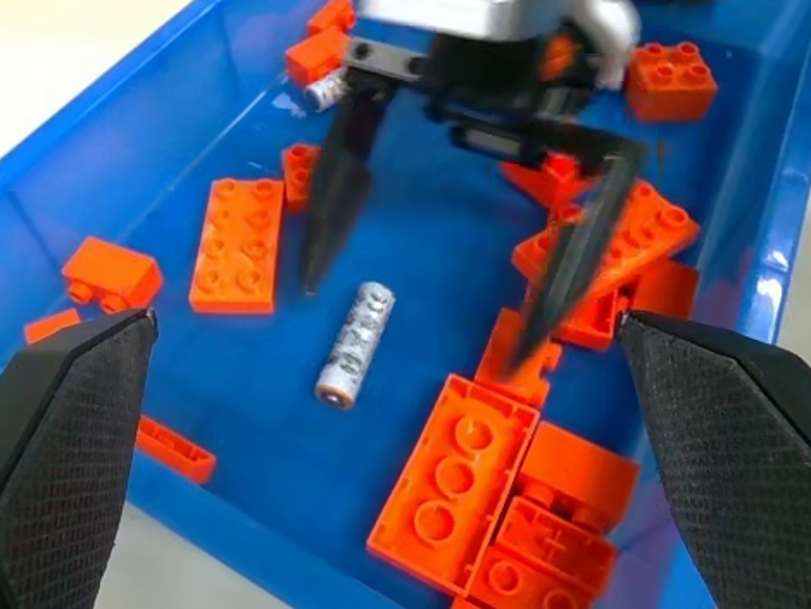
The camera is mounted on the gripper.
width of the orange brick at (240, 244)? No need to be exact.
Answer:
My estimate is 3 centimeters.
